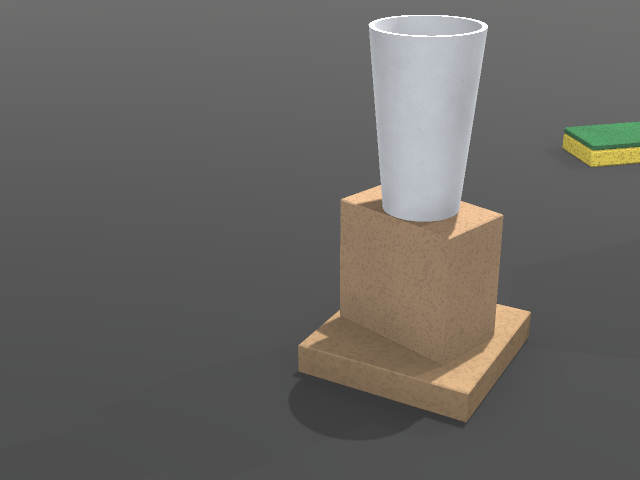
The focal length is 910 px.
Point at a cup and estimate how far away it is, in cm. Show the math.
Location: (425, 109)
Edges: (428, 15), (428, 221)
Apparent span = 221 - 15 = 206 px
Real span ≈ 12.2 cm
Distance = focal length × real span / apparent span = 910 × 12.2 / 206 = 53.9 cm
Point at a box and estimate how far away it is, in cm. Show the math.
Location: (420, 275)
Edges: (340, 269), (497, 281)
Apparent span = √((497 - 340)² + (281 - 269)²) = 157 px
Real span ≈ 10.0 cm
Distance = focal length × real span / apparent span = 910 × 10.0 / 157 = 58.0 cm
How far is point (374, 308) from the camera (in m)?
0.574
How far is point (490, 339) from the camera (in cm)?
57.3
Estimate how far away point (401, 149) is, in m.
0.516
